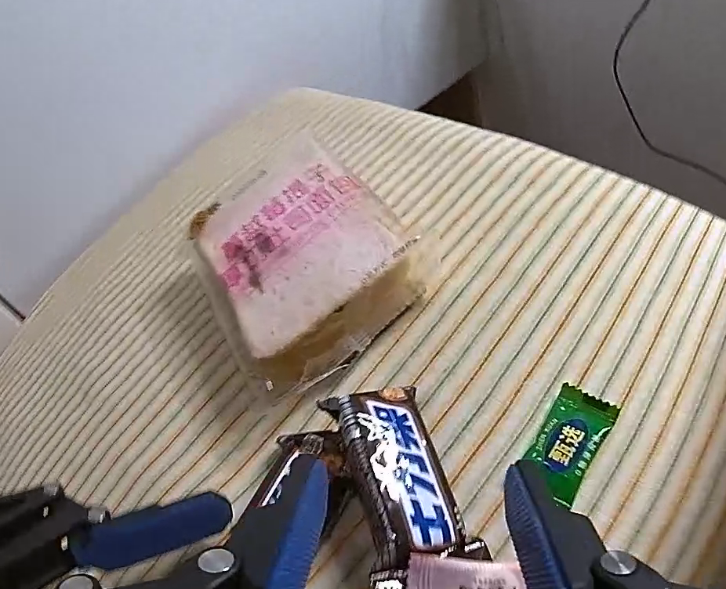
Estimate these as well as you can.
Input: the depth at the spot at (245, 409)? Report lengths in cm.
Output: 20.6 centimeters
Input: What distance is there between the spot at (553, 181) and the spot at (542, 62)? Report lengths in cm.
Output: 38.9 centimeters
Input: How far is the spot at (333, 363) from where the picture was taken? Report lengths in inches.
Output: 7.7 inches
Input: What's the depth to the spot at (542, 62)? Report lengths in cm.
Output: 52.8 centimeters
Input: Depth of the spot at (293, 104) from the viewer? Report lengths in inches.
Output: 14.4 inches
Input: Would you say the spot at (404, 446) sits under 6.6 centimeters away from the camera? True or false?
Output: false
